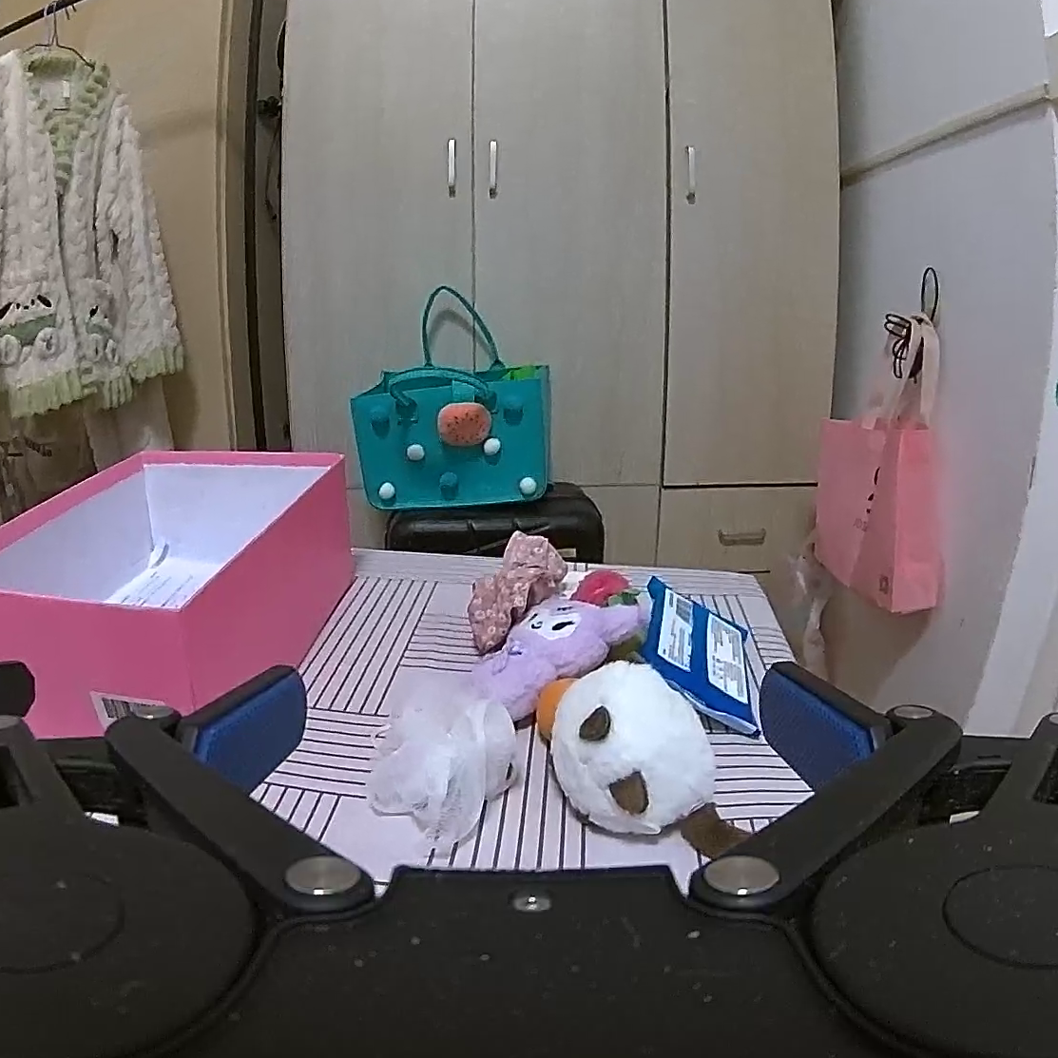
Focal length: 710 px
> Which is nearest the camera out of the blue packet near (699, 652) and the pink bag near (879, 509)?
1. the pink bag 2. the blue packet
2.
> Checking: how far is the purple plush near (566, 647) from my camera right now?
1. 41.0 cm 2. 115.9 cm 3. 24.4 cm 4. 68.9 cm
1.
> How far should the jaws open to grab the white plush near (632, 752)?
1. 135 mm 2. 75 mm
2.
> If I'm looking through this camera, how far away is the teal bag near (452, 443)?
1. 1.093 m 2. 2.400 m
1.
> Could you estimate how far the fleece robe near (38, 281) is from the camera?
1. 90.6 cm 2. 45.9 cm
1.
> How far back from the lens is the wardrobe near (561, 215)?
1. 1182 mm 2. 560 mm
1.
